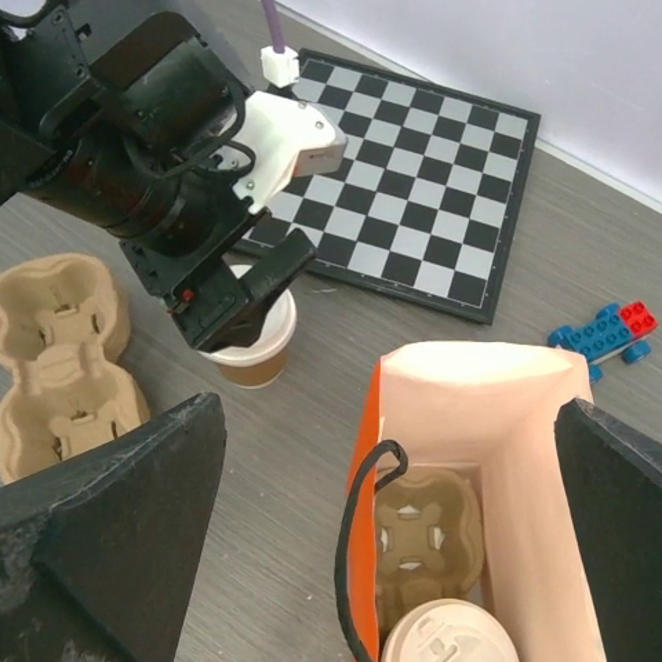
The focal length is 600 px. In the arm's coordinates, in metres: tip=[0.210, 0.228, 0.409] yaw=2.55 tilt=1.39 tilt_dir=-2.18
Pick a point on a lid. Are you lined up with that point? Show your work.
Lid: at (446, 630)
Spot straight below the gripper: (351, 597)
Gap right in the image: about 0.058 m
Gap up in the image: about -0.032 m
Image right, in the arm's axes = (cos(yaw), sin(yaw)) = (cos(2.55), sin(2.55)) = (-0.830, 0.558)
Image up, in the arm's axes = (-sin(yaw), cos(yaw)) = (-0.558, -0.830)
Move = gap right * image right + gap up * image up = 0.058 * (-0.830, 0.558) + (-0.032) * (-0.558, -0.830) = (-0.030, 0.059) m
Target = tip + move = (0.210, 0.228) + (-0.030, 0.059) = (0.180, 0.287) m
Length of the move = sqrt((-0.030)^2 + 0.059^2) = 0.066 m
Lined up (within 0.02 m)? 0.066 >= 0.02, so no
